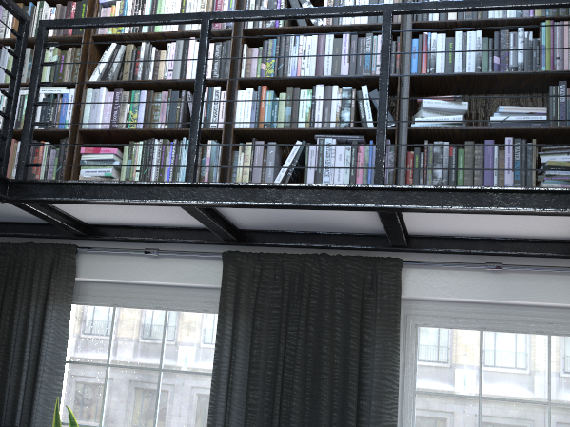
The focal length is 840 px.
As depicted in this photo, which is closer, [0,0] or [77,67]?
[0,0]

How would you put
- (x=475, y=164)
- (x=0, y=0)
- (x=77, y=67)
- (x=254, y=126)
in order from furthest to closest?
(x=77, y=67) > (x=254, y=126) > (x=475, y=164) > (x=0, y=0)

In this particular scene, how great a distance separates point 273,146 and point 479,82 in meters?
1.08

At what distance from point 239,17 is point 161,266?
151 cm

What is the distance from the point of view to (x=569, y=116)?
413cm

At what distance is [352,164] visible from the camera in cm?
429

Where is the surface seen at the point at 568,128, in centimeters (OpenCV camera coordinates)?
(133, -40, 409)

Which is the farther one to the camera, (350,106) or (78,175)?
(78,175)

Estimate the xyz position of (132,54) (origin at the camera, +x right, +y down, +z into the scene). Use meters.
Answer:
(-0.86, -0.90, 4.69)

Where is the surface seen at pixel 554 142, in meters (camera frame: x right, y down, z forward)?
(1.32, -0.35, 4.29)

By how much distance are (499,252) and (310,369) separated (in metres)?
1.09

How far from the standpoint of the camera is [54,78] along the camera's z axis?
15.7ft

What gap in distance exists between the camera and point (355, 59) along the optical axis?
4421 mm

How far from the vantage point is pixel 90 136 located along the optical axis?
4.72m

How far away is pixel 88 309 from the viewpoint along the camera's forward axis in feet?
15.8

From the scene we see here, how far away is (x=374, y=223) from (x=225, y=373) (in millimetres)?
1095

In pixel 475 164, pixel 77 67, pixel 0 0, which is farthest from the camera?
pixel 77 67

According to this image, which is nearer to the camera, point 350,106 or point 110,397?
point 350,106

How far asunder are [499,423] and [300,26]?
2257 mm

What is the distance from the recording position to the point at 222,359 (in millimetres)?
4361

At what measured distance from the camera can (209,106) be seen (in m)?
4.52

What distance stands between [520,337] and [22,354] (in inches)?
104

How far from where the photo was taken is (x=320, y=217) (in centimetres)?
410
